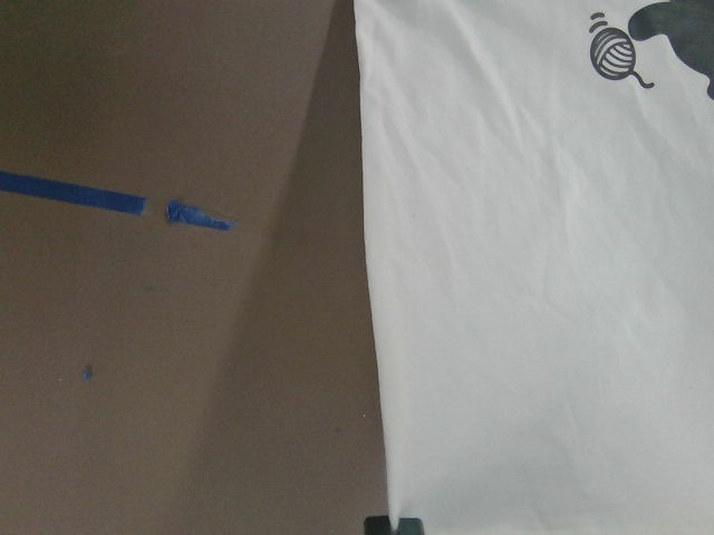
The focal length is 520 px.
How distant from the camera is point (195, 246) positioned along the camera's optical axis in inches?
11.36

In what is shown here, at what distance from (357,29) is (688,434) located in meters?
0.303

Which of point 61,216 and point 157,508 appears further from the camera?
point 157,508

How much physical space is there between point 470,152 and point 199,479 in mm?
248

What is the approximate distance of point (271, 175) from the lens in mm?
290

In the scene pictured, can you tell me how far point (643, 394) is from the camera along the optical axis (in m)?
0.305

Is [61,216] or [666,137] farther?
[666,137]

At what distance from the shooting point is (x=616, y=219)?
0.312 meters

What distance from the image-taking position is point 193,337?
11.58 inches

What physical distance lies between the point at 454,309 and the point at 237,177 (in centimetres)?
14.2

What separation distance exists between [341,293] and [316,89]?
0.381ft

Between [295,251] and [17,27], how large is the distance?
182mm

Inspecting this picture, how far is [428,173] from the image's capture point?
0.296m

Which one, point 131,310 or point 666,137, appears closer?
point 131,310

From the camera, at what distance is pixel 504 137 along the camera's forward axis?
0.302 metres

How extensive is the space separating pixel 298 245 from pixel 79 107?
135mm

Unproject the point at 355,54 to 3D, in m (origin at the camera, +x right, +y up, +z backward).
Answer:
(-0.001, 0.121, -0.289)

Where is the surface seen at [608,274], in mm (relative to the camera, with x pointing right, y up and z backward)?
(150, -2, -310)

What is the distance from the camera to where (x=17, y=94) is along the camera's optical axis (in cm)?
26.6

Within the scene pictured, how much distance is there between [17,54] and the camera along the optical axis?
264 millimetres

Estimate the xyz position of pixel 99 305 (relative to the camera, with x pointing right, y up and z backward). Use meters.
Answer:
(-0.141, -0.019, -0.285)
